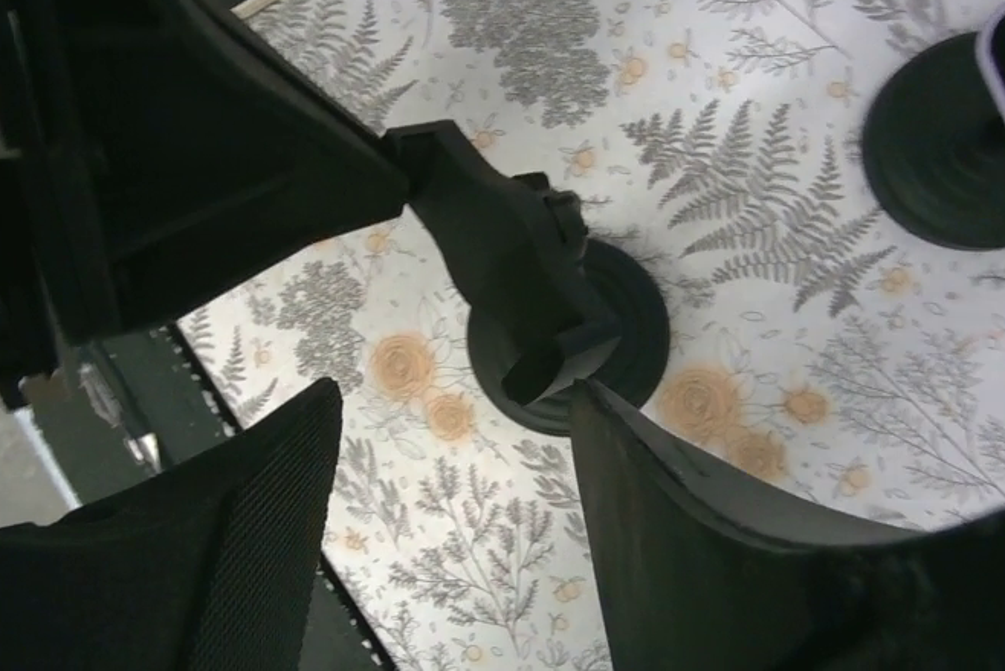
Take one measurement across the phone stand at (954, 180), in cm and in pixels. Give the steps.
Actual size ≈ 10.3 cm
Endpoints: (902, 67), (986, 248)
Size in the image = √((986 − 902)² + (248 − 67)²) = 200 px
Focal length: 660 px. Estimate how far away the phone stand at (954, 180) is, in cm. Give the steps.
Distance from the camera = focal length × actual size ÷ size in the image = 660 × 10.3 ÷ 200 = 34.0 cm
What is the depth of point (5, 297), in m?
0.11
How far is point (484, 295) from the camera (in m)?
0.17
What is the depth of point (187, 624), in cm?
6.6
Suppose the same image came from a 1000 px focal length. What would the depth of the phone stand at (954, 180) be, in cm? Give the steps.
Distance from the camera = focal length × actual size ÷ size in the image = 1000 × 10.3 ÷ 200 = 51.5 cm
